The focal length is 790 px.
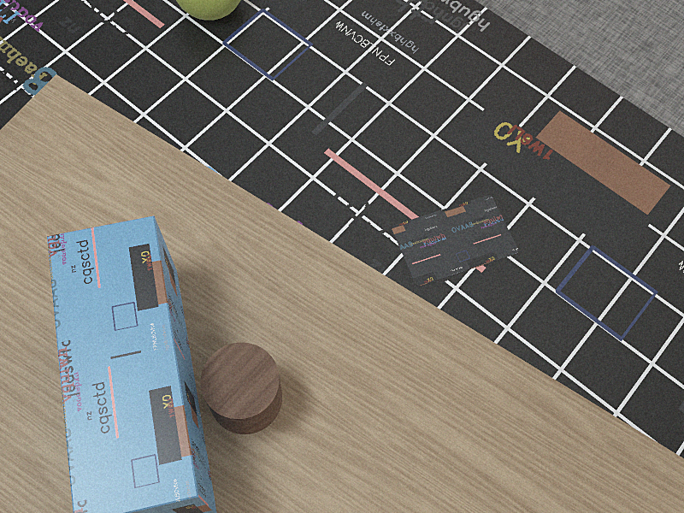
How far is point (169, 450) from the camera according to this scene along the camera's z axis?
0.450 m

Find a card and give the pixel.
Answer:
(454, 240)

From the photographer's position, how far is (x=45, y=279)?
1.935 feet

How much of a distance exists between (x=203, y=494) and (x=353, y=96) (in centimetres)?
35.1

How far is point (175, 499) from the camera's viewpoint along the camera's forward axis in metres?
0.439

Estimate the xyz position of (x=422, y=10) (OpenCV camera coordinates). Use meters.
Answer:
(0.072, -0.219, 0.705)

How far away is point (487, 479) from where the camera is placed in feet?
1.770

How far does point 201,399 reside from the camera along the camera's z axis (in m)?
0.556

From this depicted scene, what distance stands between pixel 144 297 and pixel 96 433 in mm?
86

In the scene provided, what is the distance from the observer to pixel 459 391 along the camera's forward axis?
0.564 metres

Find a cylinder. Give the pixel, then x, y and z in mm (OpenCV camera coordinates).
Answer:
(242, 387), at (-64, 85, 511)

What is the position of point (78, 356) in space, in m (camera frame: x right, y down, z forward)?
(-0.157, 0.059, 0.471)

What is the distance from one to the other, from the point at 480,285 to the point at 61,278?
299mm

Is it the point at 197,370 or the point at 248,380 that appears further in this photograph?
the point at 197,370

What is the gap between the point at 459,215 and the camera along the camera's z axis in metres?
0.621

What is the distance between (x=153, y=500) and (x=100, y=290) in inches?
5.22

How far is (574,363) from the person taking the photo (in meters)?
0.575

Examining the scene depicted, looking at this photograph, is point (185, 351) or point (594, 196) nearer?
point (185, 351)

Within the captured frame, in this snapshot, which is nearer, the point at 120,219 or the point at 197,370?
the point at 197,370
